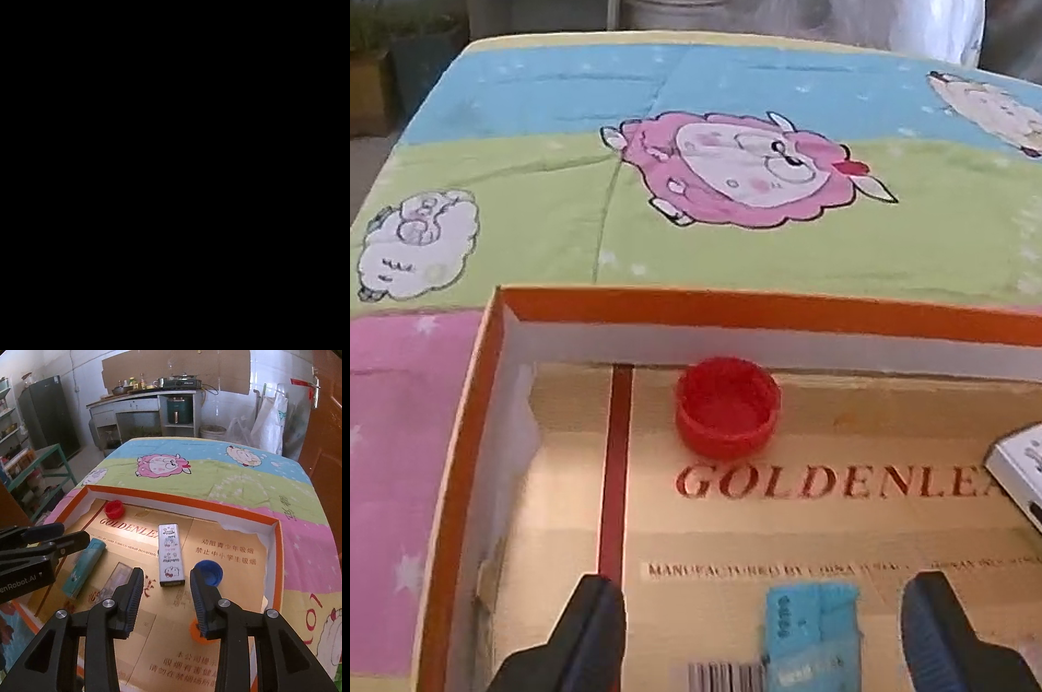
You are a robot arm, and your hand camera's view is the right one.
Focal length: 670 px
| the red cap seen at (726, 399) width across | 3.1 centimeters |
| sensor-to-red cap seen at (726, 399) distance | 20.1 centimeters |
